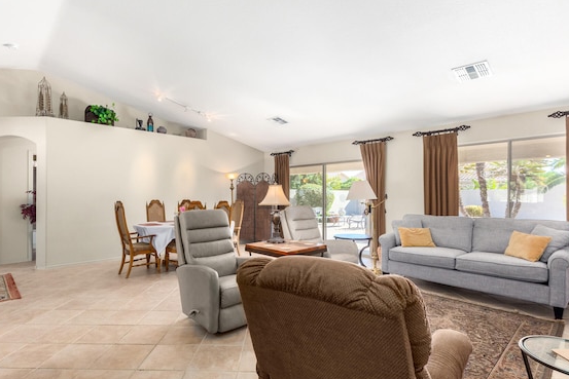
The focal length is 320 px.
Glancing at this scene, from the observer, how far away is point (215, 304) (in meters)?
2.54

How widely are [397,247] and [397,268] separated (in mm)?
319

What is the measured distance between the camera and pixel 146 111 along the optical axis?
6.49 m

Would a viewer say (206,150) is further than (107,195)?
Yes

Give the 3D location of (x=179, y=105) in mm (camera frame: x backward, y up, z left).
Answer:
(-5918, 1608, 2017)

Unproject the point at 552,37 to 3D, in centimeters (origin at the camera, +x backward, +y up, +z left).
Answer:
(-295, 135, -236)

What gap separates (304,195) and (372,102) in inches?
124

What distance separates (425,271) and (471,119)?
8.22 feet

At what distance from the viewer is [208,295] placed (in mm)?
2542

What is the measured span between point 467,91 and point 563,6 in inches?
58.5

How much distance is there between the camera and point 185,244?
288 cm

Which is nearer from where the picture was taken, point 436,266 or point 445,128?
point 436,266

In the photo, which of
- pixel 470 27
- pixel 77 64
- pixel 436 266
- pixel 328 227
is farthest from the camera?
pixel 328 227

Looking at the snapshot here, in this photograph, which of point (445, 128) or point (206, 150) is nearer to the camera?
point (445, 128)

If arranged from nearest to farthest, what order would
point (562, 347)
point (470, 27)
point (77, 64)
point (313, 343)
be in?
point (313, 343) → point (562, 347) → point (470, 27) → point (77, 64)

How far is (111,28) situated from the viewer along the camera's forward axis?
12.3 ft

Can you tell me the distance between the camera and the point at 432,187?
5158 mm

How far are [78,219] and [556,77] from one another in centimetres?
686

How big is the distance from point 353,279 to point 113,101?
6.61 metres

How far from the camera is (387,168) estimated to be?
19.1 ft

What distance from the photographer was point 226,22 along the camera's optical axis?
3.29 metres

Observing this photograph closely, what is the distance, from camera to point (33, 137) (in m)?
4.82

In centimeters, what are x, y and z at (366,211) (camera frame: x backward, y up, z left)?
(-474, -32, -120)
